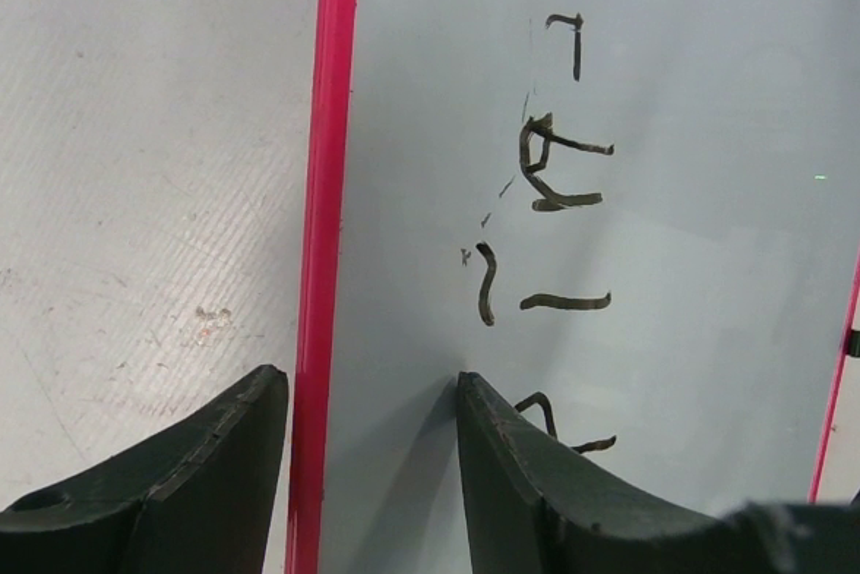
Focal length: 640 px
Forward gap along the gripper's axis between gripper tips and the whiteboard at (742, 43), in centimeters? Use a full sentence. The gripper's remaining advance to be level with the whiteboard at (742, 43) is 11.3 centimeters.
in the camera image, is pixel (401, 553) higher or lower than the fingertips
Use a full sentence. In the camera image, pixel (401, 553) appears lower than the fingertips.
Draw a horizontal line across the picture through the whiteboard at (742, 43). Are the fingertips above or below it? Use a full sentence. The fingertips appear below the whiteboard at (742, 43) in the picture.
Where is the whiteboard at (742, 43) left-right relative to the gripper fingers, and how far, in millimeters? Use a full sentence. In the left-right direction, the whiteboard at (742, 43) is displaced from the claw by 117 millimeters right.
